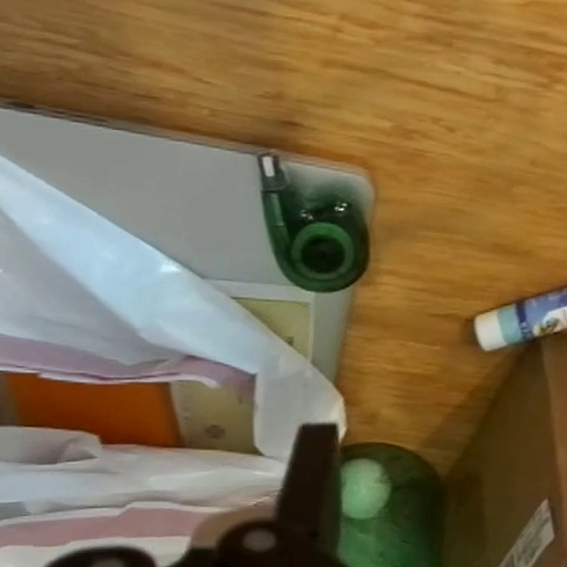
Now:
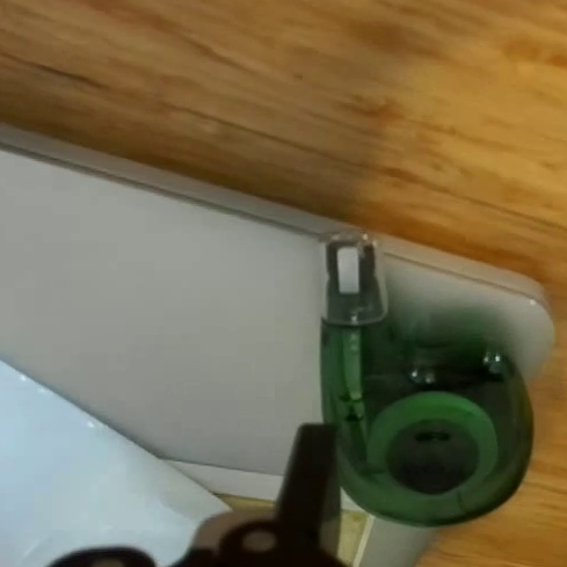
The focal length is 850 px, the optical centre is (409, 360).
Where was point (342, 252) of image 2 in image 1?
[264, 158]
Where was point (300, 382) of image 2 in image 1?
[263, 229]
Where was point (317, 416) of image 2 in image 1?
[266, 240]
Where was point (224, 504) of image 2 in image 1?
[236, 303]
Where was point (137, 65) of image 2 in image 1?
[172, 88]
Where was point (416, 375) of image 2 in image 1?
[310, 214]
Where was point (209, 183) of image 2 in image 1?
[208, 137]
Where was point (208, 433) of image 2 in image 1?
[224, 262]
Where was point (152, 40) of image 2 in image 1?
[177, 77]
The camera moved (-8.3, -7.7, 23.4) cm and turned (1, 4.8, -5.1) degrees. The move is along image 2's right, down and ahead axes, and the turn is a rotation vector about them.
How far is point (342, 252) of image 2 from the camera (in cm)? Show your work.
Match in image 1: (264, 158)
Lens distortion: small
With the camera's turn undone = (264, 158) rotated by (-1, -4.8, 5.1) degrees = (209, 155)
Disparity in x = 209 - 342 = -133 px
Pixels from centre = 209 - 409 = -200 px
Depth = (focal length * move right - pixels from centre * move ahead) / disparity = (850 * (-8.3) - (-200) * 23.4) / (-133) = (-7055 - (-4680)) / (-133) = -2375 / (-133) = 17.9 cm
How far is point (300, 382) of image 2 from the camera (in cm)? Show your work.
Match in image 1: (263, 229)
Lens distortion: small
With the camera's turn undone = (263, 229) rotated by (-1, -4.8, 5.1) degrees = (201, 226)
Disparity in y = 226 - 382 = -156 px
Pixels from centre = 226 - 360 = -134 px
Depth = (focal length * move down - pixels from centre * move ahead) / disparity = (850 * (-7.7) - (-134) * 23.4) / (-156) = (-6545 - (-3135.6)) / (-156) = -3409.4 / (-156) = 21.9 cm
